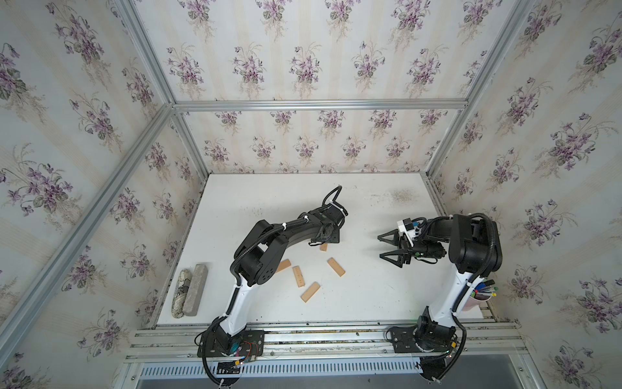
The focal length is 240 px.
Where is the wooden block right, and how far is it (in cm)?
(335, 265), 91.3 cm
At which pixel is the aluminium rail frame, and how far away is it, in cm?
(483, 342), 75.4 cm
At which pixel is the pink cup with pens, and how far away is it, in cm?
(482, 291), 76.8 cm
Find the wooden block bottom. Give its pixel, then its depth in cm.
(306, 295), 83.7 cm
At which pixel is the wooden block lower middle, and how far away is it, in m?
(299, 279), 0.873 m
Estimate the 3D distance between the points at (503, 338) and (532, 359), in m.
0.078
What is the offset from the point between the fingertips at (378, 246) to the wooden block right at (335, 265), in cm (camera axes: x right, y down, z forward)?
-14.8, 8.8, 6.8
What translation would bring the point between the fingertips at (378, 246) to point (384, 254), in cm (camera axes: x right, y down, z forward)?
0.3, 1.5, -5.2
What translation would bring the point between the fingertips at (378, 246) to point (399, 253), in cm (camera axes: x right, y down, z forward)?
4.5, 0.5, -7.5
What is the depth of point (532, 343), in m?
0.730
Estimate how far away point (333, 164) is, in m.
1.237
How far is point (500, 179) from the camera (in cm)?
85.6
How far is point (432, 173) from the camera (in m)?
1.255
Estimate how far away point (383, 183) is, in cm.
121.5
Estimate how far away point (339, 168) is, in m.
1.253
